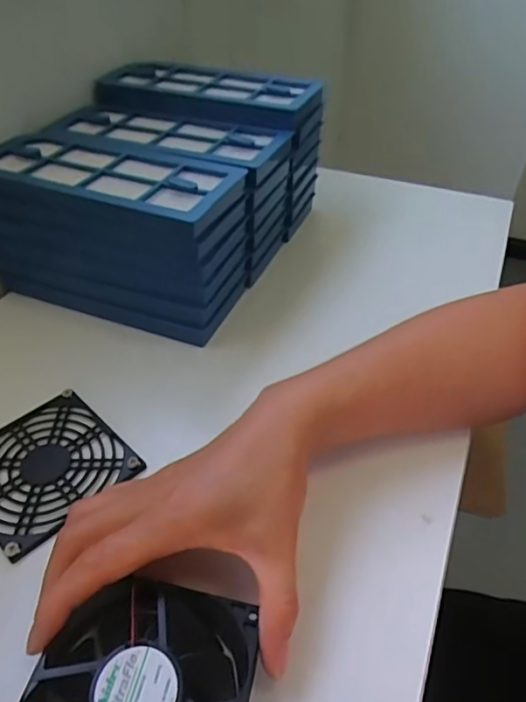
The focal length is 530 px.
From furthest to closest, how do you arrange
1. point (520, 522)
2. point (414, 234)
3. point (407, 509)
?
point (414, 234)
point (520, 522)
point (407, 509)

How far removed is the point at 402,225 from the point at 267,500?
0.495 m

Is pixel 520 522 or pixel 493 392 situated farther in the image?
pixel 520 522

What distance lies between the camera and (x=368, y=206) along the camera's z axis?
65.6 cm

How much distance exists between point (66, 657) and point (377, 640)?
0.150 metres

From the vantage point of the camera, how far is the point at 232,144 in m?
0.436

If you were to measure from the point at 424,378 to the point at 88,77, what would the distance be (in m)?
0.605

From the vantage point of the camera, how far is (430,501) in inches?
12.58

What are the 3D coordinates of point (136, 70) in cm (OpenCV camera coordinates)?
(-12.3, -27.3, 50.7)

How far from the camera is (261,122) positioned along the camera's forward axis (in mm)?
466

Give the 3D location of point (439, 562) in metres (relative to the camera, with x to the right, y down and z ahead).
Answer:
(0.098, 0.118, 0.297)

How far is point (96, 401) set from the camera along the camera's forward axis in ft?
2.110

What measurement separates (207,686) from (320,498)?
11.6 centimetres

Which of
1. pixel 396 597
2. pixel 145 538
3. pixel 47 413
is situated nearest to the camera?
pixel 145 538

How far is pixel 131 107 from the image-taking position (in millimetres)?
492

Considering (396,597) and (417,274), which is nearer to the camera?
(396,597)

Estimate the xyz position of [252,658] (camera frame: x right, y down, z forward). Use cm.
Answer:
(-0.5, 13.6, 23.3)

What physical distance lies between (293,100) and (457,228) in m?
0.284

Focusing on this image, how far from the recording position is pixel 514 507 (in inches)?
22.11

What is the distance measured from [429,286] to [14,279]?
0.516 metres

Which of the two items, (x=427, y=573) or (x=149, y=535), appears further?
(x=427, y=573)

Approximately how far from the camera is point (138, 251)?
1.239ft

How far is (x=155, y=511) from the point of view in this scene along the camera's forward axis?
0.250 m
